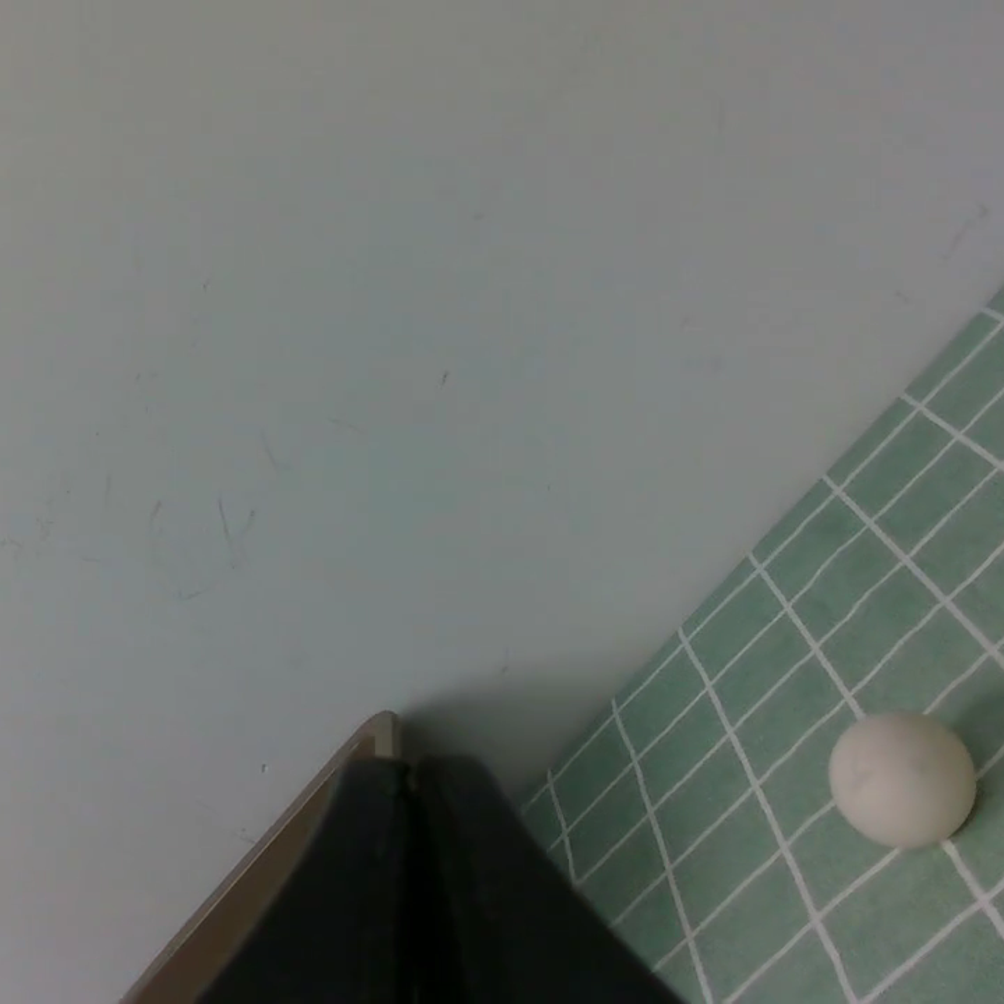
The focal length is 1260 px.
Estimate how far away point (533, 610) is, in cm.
62.2
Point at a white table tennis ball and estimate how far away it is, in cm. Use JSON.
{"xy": [900, 762], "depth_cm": 36.9}
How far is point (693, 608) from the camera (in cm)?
62.0
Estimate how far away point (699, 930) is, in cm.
45.7
